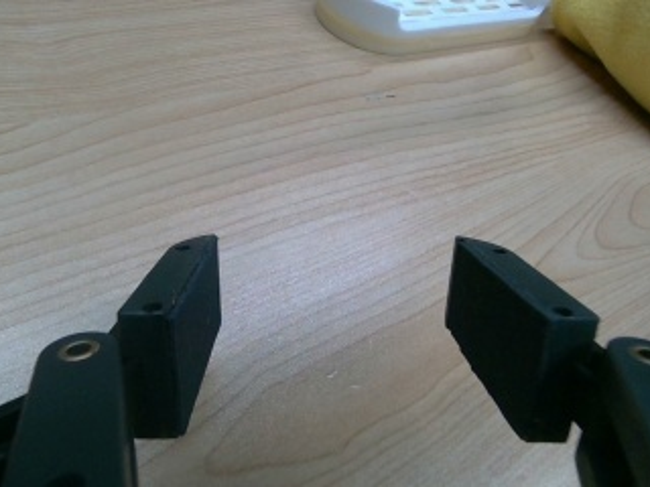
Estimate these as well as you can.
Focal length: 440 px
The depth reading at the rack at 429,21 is 24 cm.
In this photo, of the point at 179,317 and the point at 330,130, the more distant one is the point at 330,130.
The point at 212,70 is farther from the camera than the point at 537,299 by 12 cm.
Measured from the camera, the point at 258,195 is 16 cm away.
